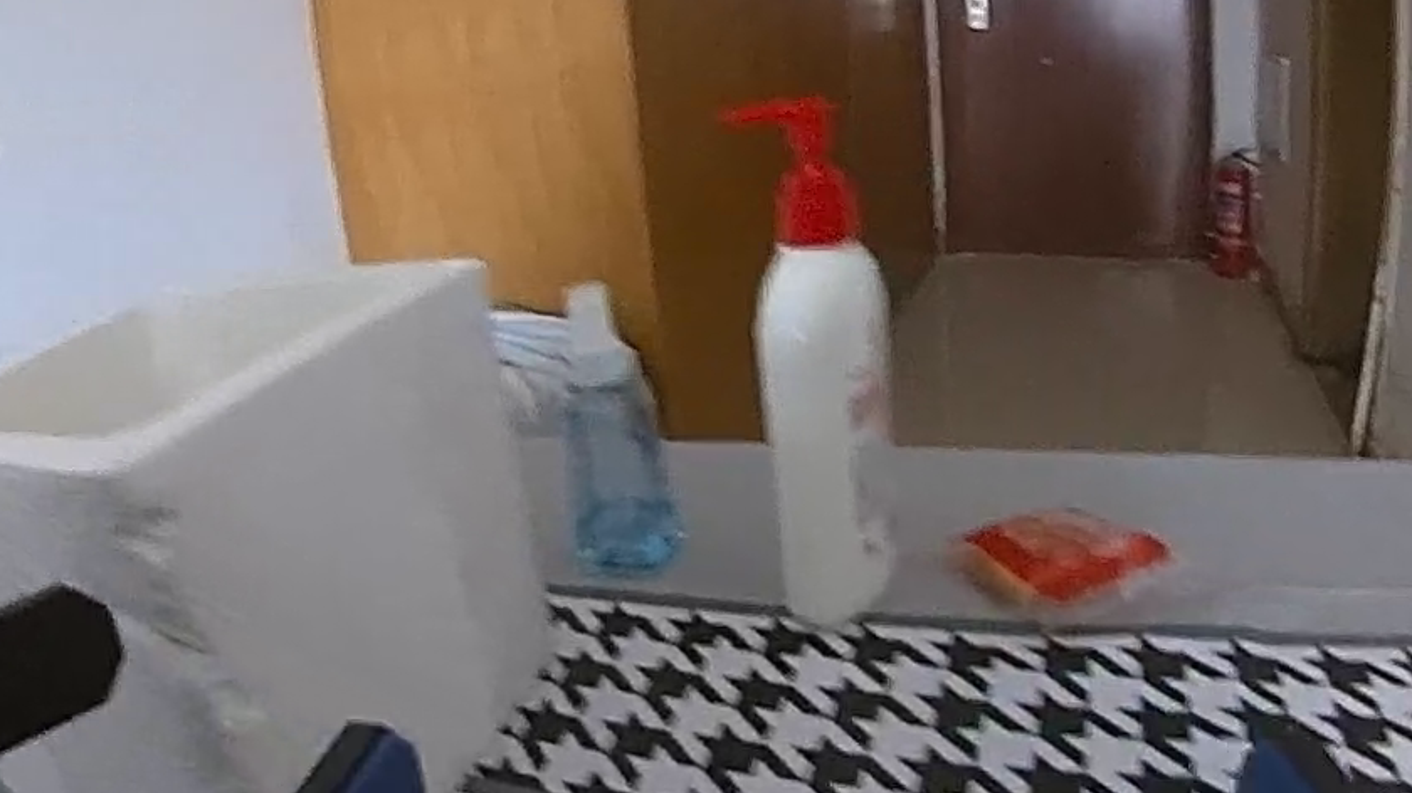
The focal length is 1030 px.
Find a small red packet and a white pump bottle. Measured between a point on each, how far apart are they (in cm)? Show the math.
Small red packet: pixel (1063, 558), depth ~ 39.5 cm
White pump bottle: pixel (827, 412), depth ~ 36.8 cm
Difference in the image plane ~ 10.8 cm
Depth difference = 39.5 - 36.8 = 2.7 cm
Distance = sqrt(difference in the image plane**2 + depth difference**2) = sqrt(10.8**2 + 2.7**2) = 11.1 cm
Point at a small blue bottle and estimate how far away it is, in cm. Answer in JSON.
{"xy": [617, 462], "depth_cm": 43.7}
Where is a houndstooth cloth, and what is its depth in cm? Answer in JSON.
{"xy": [995, 714], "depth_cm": 34.8}
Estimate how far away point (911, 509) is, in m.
0.491
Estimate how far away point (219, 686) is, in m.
0.213
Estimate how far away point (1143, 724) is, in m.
0.334
